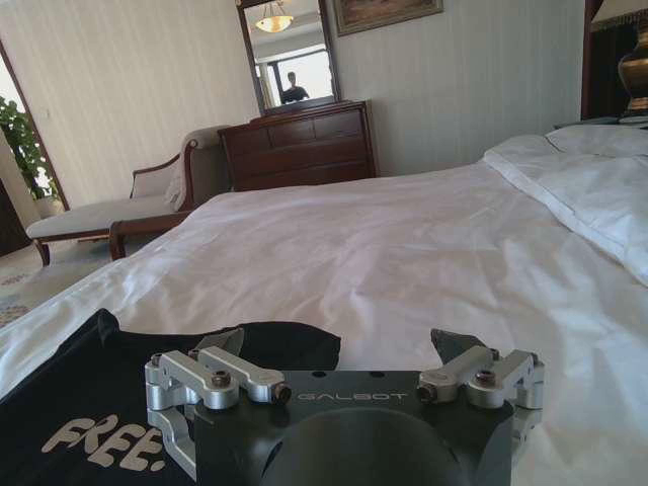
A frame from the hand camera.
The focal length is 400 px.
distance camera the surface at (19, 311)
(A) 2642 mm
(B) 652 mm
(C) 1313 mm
A

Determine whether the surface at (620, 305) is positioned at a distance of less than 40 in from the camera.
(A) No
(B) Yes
B

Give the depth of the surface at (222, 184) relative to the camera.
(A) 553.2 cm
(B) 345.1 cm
B

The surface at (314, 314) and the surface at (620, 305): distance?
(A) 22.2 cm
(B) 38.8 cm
B

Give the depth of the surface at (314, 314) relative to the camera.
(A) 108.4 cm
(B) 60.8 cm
B

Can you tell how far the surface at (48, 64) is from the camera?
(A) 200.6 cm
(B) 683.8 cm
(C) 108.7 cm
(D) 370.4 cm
D

